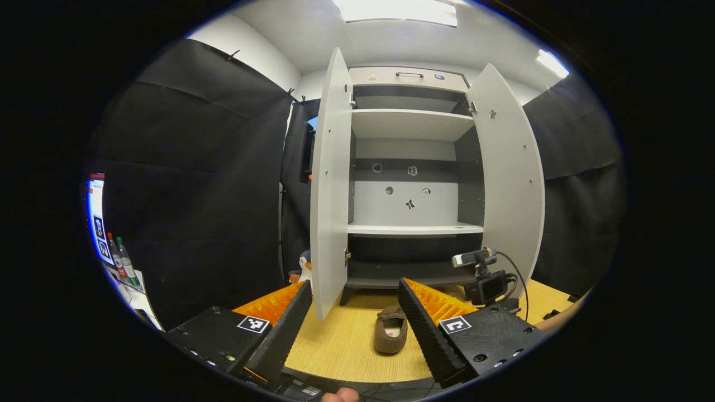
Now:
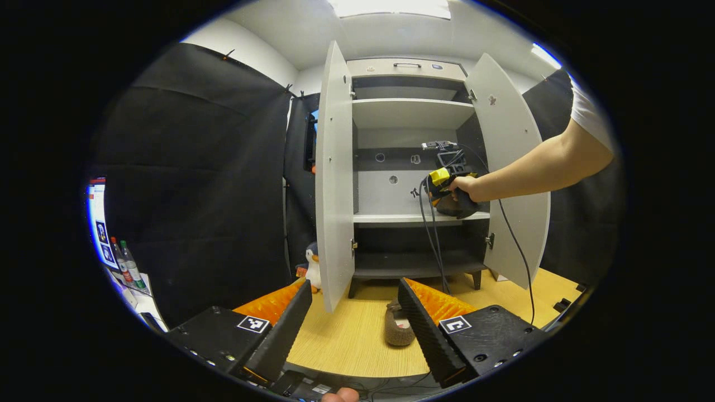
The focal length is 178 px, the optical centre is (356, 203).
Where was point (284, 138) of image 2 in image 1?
[282, 143]
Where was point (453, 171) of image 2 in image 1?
moved
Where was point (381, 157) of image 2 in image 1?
[378, 168]
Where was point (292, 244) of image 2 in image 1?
[287, 250]
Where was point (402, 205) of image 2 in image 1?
[397, 216]
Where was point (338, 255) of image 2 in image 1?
[331, 263]
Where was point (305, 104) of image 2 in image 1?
[306, 109]
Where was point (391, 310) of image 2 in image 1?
[381, 319]
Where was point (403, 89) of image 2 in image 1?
[403, 99]
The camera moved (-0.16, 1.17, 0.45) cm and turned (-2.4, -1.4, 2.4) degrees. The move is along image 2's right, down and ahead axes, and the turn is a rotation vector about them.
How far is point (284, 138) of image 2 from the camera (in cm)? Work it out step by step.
Same point in image 1: (282, 143)
Lens distortion: too large to triangulate
Estimated depth ≈ 111.2 cm
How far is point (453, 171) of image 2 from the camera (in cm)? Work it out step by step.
Same point in image 1: it moved, so can't triangulate
Estimated depth ≈ 37.7 cm
